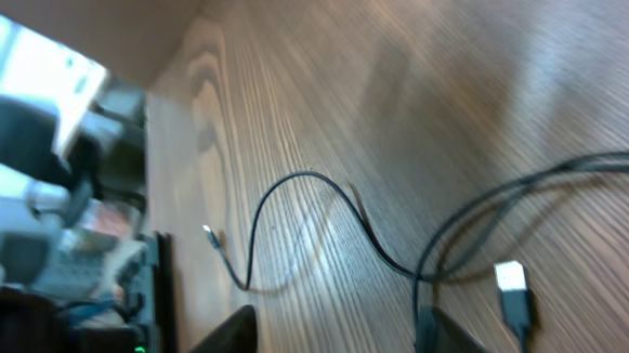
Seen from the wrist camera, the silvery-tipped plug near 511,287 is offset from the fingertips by 8 cm to the right.
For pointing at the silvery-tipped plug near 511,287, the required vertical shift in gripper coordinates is down.
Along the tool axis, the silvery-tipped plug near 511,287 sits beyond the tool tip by 7 cm.
